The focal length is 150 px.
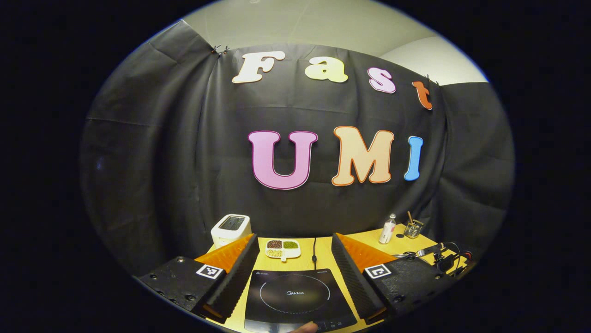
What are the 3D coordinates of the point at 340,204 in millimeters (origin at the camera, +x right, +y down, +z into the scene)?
(213, 194, 671)

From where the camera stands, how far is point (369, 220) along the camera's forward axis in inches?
27.52

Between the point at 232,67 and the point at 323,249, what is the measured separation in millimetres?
1172

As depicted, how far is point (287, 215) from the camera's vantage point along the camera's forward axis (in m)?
0.673

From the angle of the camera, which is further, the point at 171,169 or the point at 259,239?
the point at 259,239

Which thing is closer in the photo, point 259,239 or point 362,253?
point 362,253

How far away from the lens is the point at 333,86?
1.967ft

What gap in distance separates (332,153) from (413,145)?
49.7 cm

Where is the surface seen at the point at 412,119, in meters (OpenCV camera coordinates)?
(0.678, -0.329, 0.614)

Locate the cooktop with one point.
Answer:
(295, 295)

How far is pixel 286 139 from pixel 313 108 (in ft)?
0.669

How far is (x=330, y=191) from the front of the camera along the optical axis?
66.0 centimetres

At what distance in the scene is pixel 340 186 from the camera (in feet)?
2.158

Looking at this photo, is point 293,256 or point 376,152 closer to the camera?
point 293,256

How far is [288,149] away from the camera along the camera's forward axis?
635 mm

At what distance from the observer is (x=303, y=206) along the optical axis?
668mm

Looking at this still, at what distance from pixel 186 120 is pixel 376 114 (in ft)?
3.058

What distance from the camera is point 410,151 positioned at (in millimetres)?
639
